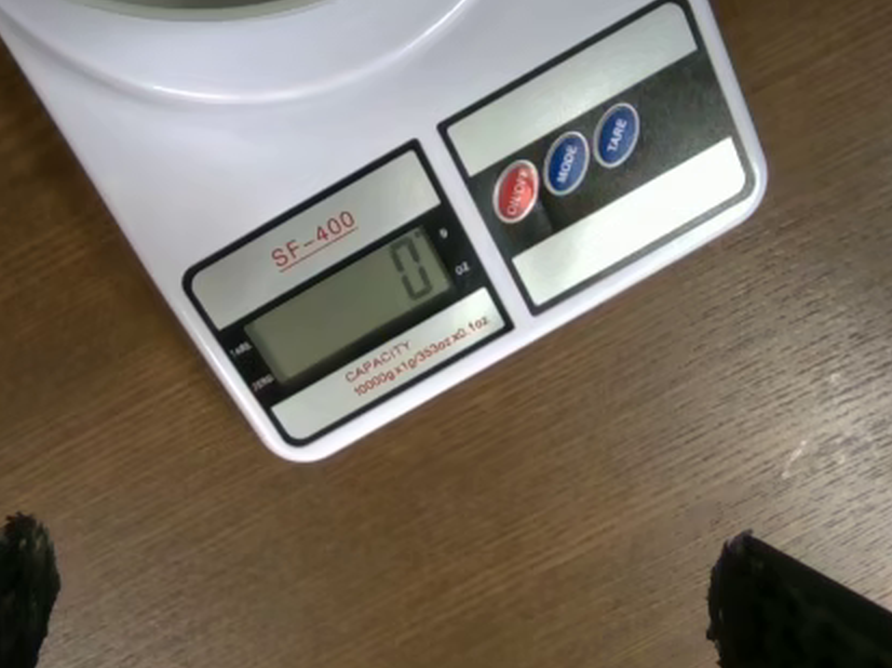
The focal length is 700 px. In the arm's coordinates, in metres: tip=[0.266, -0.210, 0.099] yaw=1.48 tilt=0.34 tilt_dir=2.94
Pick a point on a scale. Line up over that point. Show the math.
Scale: at (350, 212)
Where the gripper would land: (379, 406)
Offset right in the image ≈ -0.008 m
Offset up in the image ≈ 0.051 m
Image right, in the arm's axes = (cos(yaw), sin(yaw)) = (cos(1.48), sin(1.48)) = (0.091, 0.996)
Image up, in the arm's axes = (-sin(yaw), cos(yaw)) = (-0.996, 0.091)
Move = offset right × image right + offset up × image up = -0.008 × (0.091, 0.996) + 0.051 × (-0.996, 0.091) = (-0.052, -0.003) m
New position = tip + move = (0.266, -0.210) + (-0.052, -0.003) = (0.214, -0.213) m
Length of the move = √((-0.052)² + (-0.003)²) = 0.052 m
Lined up already (within 0.02 m)? 0.052 ≥ 0.02, so no
